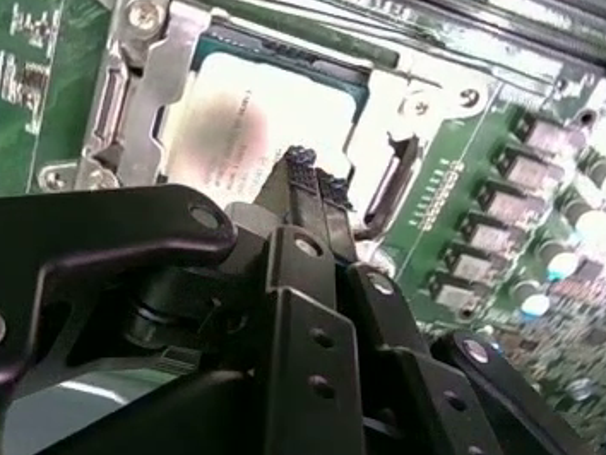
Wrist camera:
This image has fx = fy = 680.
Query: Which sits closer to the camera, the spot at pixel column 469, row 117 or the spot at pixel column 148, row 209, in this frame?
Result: spot at pixel column 148, row 209
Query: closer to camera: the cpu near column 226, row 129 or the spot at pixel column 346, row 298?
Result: spot at pixel column 346, row 298
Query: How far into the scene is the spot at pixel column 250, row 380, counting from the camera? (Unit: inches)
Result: 3.4
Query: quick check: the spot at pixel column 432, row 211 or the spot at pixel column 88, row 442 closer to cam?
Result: spot at pixel column 88, row 442
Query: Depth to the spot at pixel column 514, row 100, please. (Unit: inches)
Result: 6.9
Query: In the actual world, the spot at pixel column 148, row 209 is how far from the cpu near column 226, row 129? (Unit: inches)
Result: 2.6
